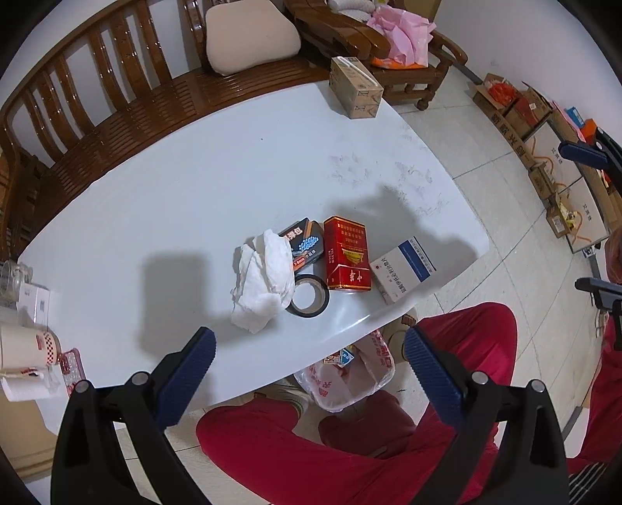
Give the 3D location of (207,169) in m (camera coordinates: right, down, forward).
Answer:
(-0.168, -0.151, 0.348)

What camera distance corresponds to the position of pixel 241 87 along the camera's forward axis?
2.332 ft

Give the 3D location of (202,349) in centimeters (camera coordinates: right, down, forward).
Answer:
(-4.7, 3.9, 9.3)

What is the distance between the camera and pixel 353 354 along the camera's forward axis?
73.8cm

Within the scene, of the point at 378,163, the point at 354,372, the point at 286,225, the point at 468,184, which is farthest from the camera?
the point at 468,184

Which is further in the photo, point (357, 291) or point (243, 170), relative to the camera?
point (243, 170)

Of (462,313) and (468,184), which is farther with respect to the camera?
(468,184)

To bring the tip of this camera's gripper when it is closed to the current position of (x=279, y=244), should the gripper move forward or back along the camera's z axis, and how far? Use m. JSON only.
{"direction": "forward", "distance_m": 0.122}

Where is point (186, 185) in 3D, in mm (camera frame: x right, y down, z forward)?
(-202, -123, 339)

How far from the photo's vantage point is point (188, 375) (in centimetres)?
7.8

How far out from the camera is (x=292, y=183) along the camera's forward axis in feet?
1.14

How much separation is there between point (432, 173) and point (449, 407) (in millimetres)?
409

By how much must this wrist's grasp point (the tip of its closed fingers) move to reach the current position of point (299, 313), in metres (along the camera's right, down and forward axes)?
(-0.011, 0.028, 0.150)

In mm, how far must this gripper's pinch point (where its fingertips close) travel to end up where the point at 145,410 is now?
96

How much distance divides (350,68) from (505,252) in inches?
45.45

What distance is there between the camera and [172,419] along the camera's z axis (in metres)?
0.06

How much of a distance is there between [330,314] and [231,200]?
0.22m

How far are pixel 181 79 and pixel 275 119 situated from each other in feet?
2.80

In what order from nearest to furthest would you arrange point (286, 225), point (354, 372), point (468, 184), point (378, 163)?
point (286, 225), point (378, 163), point (354, 372), point (468, 184)

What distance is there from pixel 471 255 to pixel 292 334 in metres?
0.31

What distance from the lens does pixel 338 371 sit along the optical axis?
690 mm

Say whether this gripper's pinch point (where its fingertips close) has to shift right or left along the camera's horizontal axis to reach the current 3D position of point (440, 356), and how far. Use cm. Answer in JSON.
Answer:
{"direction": "right", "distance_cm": 5.2}

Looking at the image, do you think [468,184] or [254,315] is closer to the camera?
[254,315]

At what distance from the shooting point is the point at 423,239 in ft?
1.09

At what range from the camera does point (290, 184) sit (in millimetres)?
346

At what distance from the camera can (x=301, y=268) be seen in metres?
0.29

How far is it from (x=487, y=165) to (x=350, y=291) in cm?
145.2
